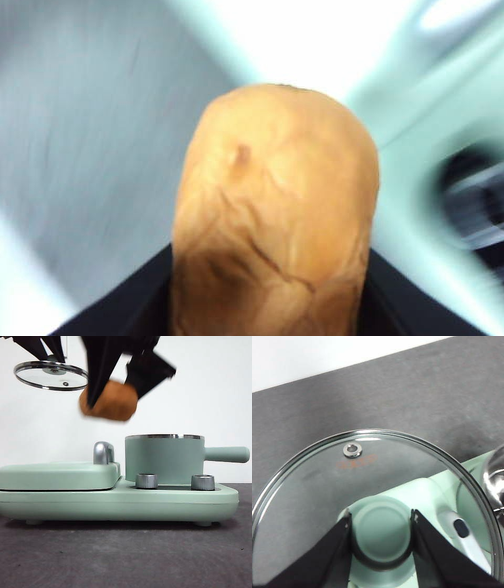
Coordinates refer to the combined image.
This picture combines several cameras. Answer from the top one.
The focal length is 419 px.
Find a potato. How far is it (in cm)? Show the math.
Location: (276, 230)
Opposite edges: (173, 225), (370, 231)
Size in pixels = √((370 - 173)² + (231 - 225)²) = 197 px
True size ≈ 4.3 cm
Distance = focal length × true size / size in pixels = 419 × 4.3 / 197 = 9.1 cm
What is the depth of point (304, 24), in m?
0.194
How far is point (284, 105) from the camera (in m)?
0.091
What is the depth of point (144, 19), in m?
0.297
